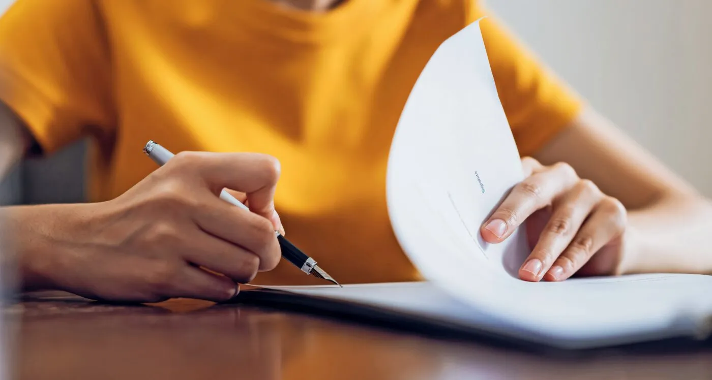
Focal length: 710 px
[request] Compare the depth of the spot at x=267, y=171 and the spot at x=566, y=214; which is closer to the camera?
[reply] spot at x=267, y=171
[request] In this picture, how far from the camera is the pen at x=227, y=197 in inches? A rough figure will do. Leave out the unit.
[reply] 16
[request] How distant is the spot at x=566, y=214 from the pen at x=227, y=197 in inches? A rough figure will do. Leave out the unit.
[reply] 9
[request] Distance of the spot at x=453, y=114 from the lens in inches? A rough figure will do. Leave out the unit.
[reply] 15
